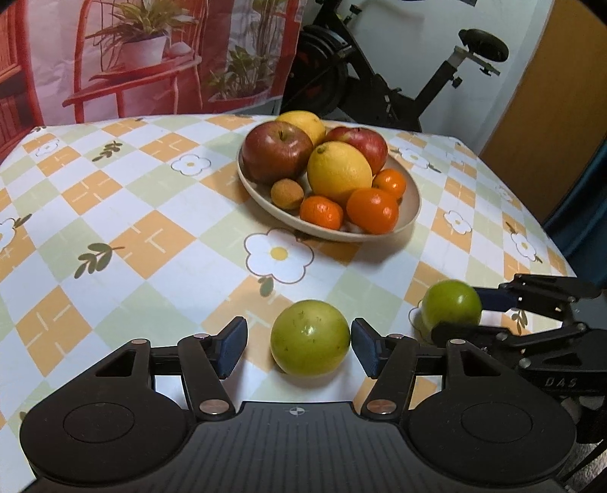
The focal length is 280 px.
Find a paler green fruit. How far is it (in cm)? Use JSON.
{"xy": [310, 334], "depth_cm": 14.3}
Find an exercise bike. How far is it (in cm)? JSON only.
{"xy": [321, 86], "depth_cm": 114.6}
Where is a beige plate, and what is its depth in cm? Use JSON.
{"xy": [308, 228], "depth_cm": 21.7}
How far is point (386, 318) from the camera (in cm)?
20.9
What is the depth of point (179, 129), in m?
0.327
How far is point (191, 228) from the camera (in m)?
0.226
